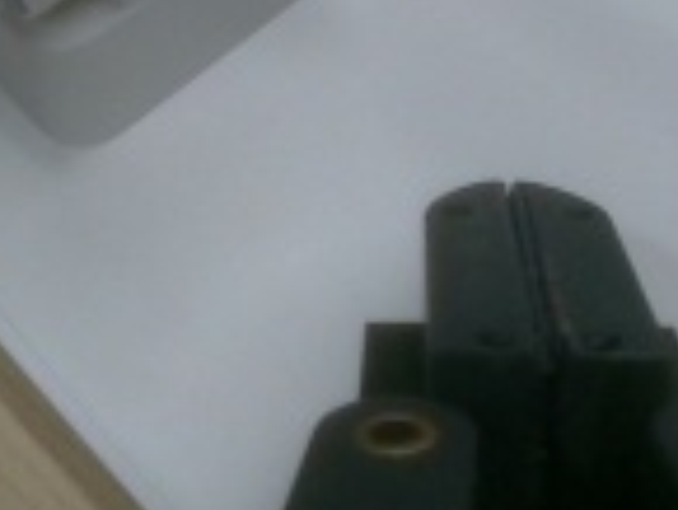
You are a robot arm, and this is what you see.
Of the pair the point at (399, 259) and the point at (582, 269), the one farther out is the point at (399, 259).
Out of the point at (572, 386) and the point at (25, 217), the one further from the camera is the point at (25, 217).
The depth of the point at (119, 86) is 12.7cm.
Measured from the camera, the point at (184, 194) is 12.6cm away.
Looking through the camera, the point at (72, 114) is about 12.8cm away.
